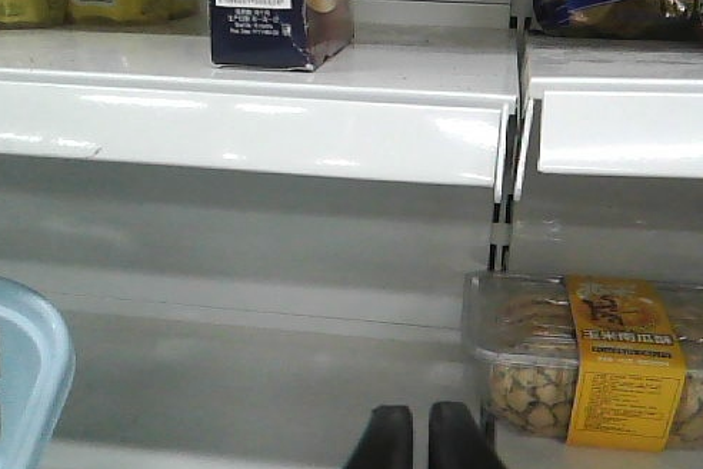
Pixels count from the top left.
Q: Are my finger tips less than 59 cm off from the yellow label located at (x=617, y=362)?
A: yes
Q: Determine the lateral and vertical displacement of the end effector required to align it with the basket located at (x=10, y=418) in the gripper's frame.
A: It's 8.3 in left and 5.2 in down in the gripper's frame.
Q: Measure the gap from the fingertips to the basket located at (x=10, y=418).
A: The basket located at (x=10, y=418) is 13.3 in away.
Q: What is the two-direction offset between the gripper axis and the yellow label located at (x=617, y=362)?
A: Move 5.8 in right and 6.3 in down.
